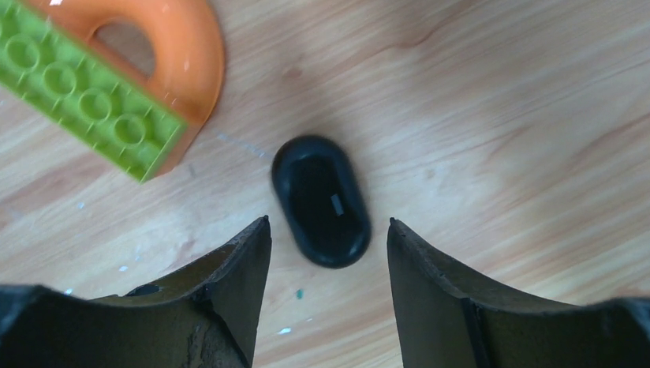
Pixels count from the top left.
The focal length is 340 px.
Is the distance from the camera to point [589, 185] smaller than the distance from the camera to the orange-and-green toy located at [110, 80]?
no
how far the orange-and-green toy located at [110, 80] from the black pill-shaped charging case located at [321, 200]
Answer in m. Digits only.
0.102
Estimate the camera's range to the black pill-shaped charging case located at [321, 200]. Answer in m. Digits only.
0.157
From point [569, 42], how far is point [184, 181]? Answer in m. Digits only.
0.201
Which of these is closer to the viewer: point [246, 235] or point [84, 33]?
point [246, 235]
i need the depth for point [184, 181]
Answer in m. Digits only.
0.178
